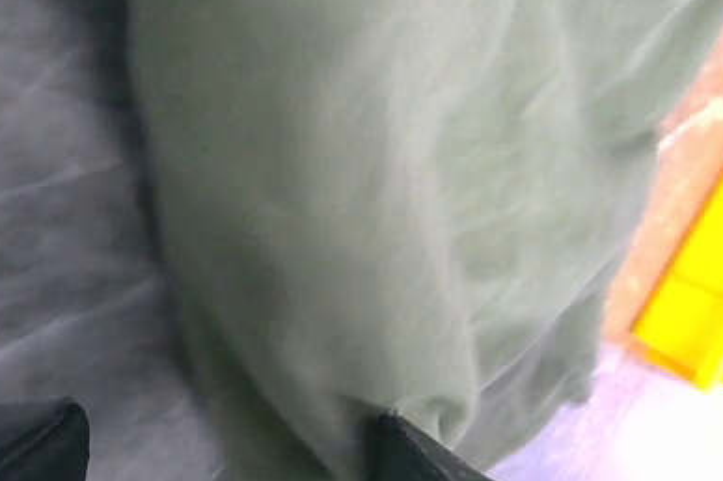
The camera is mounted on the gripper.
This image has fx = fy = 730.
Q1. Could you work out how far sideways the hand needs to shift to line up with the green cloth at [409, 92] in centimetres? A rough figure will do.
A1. 3 centimetres right, more or less.

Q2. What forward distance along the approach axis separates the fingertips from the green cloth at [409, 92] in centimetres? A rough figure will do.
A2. About 4 centimetres along the axis.

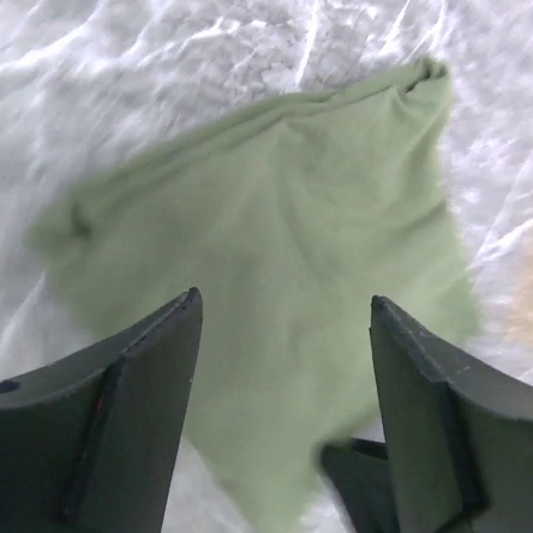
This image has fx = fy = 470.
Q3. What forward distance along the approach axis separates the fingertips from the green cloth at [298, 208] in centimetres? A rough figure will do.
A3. About 12 centimetres along the axis.

